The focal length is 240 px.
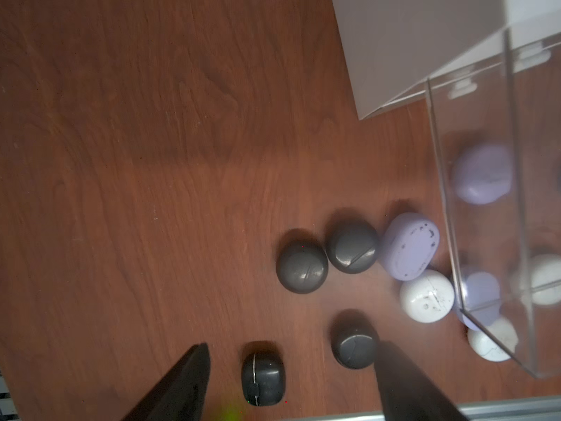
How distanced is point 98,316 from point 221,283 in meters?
0.135

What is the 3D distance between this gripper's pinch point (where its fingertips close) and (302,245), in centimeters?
12.7

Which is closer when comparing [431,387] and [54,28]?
[431,387]

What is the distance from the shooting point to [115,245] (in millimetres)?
239

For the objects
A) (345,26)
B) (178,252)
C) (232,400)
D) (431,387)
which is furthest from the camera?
(232,400)

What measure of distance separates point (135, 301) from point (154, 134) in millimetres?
158

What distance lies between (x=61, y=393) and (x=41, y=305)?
105 mm

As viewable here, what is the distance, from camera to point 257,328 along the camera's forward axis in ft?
0.824

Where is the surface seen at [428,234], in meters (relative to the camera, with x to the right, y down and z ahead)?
(0.127, 0.019, 0.194)

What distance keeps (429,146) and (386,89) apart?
0.315 ft

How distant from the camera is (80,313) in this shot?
25.6 centimetres

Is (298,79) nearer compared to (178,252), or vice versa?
(298,79)

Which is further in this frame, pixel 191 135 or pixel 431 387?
pixel 191 135

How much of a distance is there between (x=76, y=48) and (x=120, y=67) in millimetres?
37

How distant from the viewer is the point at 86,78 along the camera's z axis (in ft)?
0.693

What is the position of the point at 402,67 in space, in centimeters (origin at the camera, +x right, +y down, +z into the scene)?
(6.5, -7.1, 12.1)

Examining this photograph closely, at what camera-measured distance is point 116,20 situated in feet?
0.661

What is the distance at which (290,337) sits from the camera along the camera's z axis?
252 millimetres

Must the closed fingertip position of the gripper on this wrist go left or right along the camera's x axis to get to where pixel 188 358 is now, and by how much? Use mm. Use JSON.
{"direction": "left", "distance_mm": 38}

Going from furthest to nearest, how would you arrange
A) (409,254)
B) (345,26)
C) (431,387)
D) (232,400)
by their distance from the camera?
(232,400), (409,254), (345,26), (431,387)

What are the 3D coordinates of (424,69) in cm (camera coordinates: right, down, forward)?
(6.6, -6.0, 10.4)

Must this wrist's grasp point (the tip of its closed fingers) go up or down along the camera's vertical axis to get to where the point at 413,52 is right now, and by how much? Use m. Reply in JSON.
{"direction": "up", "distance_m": 0.122}

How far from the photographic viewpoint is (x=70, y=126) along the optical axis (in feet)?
0.720

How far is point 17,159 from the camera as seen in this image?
0.228m

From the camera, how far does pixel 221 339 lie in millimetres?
255

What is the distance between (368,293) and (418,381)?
0.599 feet

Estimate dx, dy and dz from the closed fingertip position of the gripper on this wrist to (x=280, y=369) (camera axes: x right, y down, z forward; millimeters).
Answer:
(-6, 102, 147)
